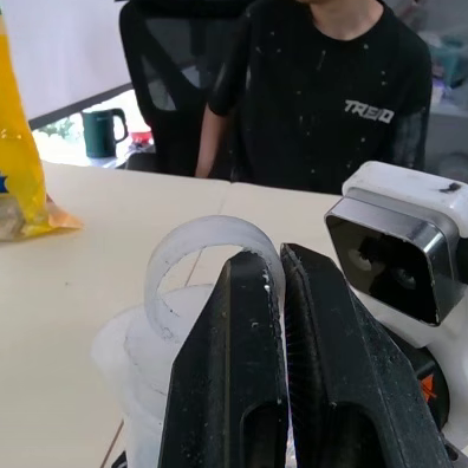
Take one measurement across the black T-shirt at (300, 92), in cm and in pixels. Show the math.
Real size ~ 41.4 cm
Edges: (216, 83), (428, 107)
Size in pixels = sqrt((428 - 216)**2 + (107 - 83)**2) = 213 px
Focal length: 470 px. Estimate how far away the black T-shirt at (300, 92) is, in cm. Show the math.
Distance from the camera = focal length * real size / size in pixels = 470 * 41.4 / 213 = 91.4 cm
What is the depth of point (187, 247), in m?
0.100
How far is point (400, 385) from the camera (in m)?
0.063
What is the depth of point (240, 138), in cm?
95.2
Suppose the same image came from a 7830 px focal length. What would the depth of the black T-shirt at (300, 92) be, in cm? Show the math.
Distance from the camera = focal length * real size / size in pixels = 7830 * 41.4 / 213 = 1521.9 cm
